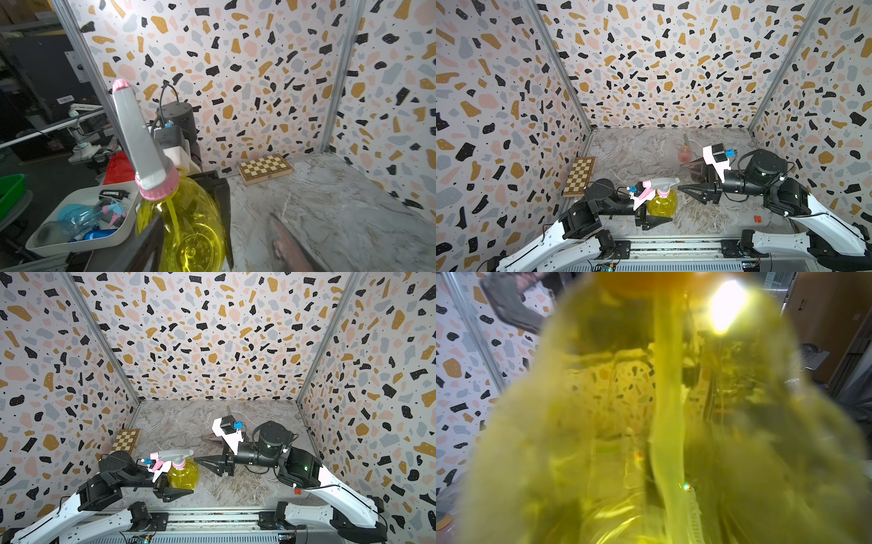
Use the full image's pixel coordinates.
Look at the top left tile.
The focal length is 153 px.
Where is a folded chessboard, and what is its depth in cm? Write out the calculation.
Position in the image: (265, 168)
Endpoints: (240, 175), (287, 162)
Apparent size = sqrt((287 - 240)^2 + (175 - 162)^2) = 49 px
Physical size: about 24.6 cm
Distance from the camera = focal length * physical size / apparent size = 153 * 24.6 / 49 = 76.8 cm
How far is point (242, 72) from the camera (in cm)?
66.3
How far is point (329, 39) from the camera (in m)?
0.646
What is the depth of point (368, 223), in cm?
52.2
